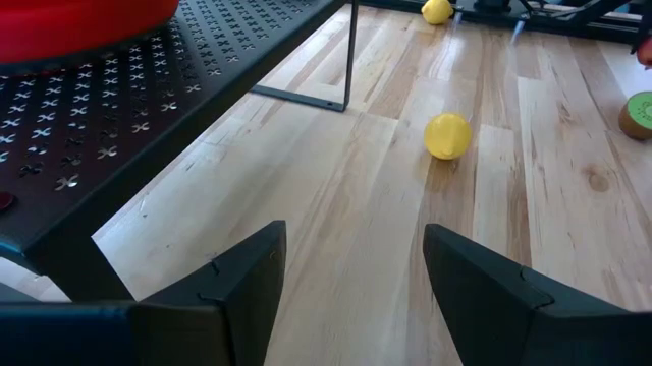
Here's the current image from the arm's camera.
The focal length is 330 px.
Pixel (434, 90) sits 43 centimetres from the camera.
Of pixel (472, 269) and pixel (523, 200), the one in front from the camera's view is pixel (472, 269).
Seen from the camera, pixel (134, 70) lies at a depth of 16 centimetres.
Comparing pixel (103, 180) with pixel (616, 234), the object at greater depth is pixel (616, 234).
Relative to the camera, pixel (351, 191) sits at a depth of 30 centimetres.
